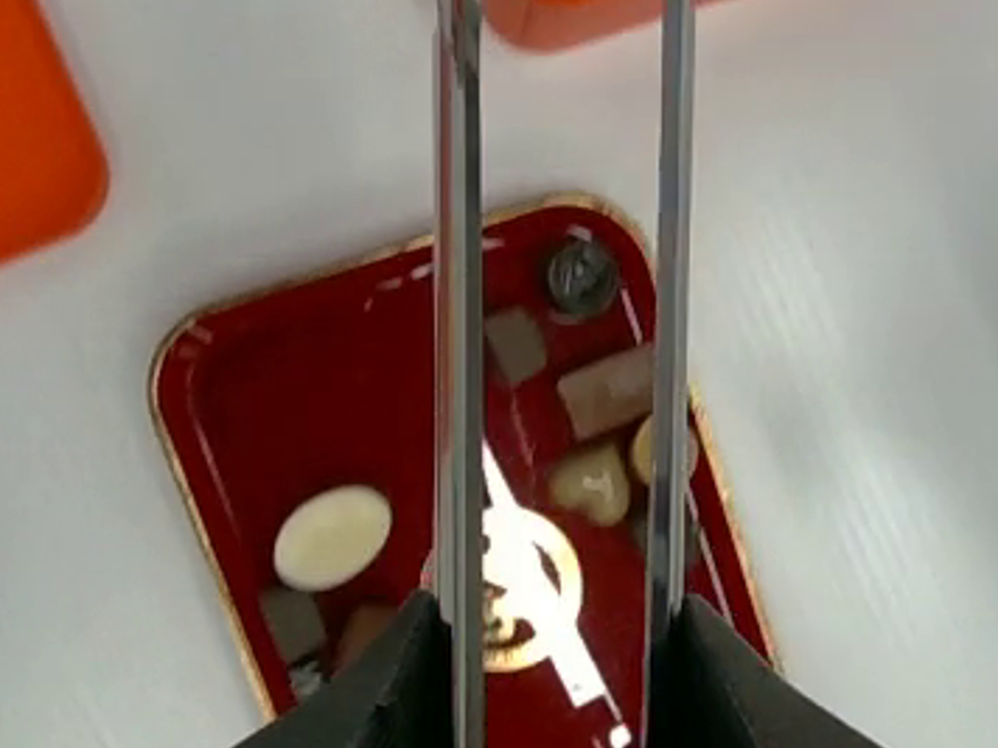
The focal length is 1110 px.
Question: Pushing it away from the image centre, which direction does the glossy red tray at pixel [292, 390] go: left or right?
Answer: left

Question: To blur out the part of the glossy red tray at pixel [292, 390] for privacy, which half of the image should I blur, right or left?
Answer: left

